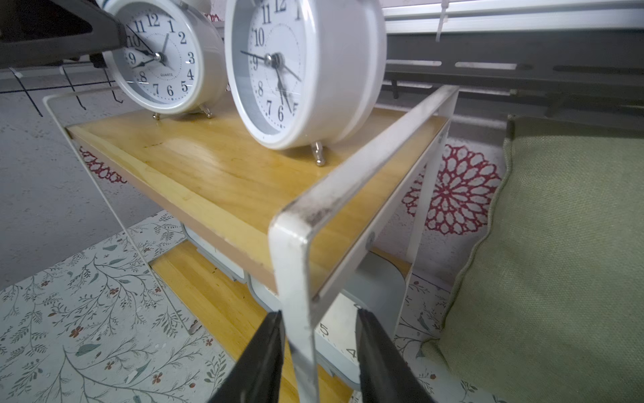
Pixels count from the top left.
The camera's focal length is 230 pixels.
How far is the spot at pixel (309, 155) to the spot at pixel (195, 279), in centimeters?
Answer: 23.9 cm
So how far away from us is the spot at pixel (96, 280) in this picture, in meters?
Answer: 0.487 m
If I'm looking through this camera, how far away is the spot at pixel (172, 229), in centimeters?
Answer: 61.4 cm
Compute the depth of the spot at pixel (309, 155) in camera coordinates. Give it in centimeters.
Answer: 14.4 cm
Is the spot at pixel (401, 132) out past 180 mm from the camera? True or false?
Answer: false
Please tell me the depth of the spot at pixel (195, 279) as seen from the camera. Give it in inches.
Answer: 11.2 in
